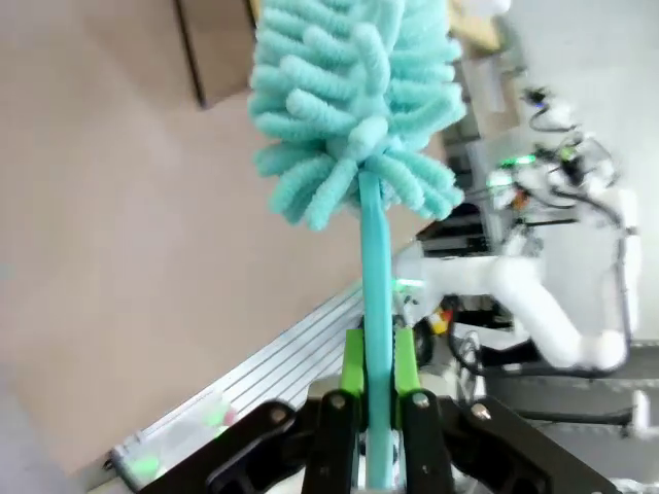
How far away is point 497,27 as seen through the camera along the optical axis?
163.9 cm

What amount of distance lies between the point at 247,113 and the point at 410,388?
1.809 ft

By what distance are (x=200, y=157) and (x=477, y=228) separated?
7.893ft

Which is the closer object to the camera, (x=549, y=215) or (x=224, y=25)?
(x=224, y=25)

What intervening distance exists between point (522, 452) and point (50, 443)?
1.593ft

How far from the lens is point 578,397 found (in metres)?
2.714

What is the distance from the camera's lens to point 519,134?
2769 millimetres

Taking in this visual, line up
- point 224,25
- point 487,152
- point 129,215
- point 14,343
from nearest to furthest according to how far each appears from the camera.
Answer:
point 14,343 < point 129,215 < point 224,25 < point 487,152

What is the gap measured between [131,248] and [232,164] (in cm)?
20.4

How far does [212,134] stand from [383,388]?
495 millimetres

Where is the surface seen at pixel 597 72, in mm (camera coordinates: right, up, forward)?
(2326, 1569, 2395)

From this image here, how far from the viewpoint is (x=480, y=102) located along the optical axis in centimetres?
177.5

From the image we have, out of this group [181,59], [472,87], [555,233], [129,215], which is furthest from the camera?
[555,233]

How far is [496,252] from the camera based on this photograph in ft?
6.740

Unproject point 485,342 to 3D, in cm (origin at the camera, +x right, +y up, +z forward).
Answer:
(106.7, -62.3, 239.1)

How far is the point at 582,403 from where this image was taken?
2633 millimetres

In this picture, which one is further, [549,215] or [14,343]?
[549,215]

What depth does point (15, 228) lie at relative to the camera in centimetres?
31.0

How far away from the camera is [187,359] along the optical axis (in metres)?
0.474

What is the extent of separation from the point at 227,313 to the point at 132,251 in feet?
0.553

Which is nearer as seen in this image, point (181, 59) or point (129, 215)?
point (129, 215)

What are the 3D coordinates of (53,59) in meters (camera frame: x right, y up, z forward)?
(-0.345, 0.239, 0.324)

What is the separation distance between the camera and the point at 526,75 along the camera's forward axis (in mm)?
2396
